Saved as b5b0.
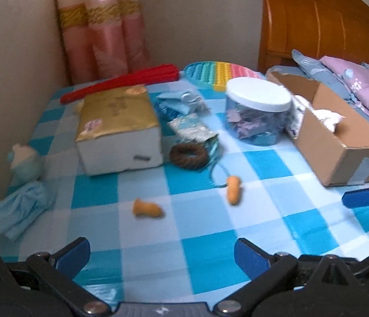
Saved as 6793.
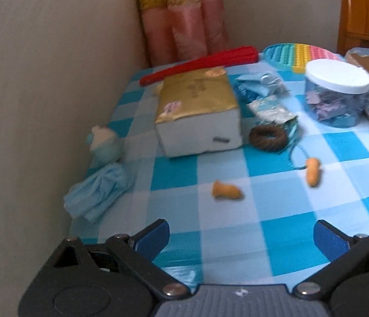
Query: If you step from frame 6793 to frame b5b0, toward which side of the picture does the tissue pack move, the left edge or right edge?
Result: Left edge
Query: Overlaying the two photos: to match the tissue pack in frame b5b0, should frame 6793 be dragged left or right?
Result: Left
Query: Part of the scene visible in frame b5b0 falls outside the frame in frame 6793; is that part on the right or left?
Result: Right
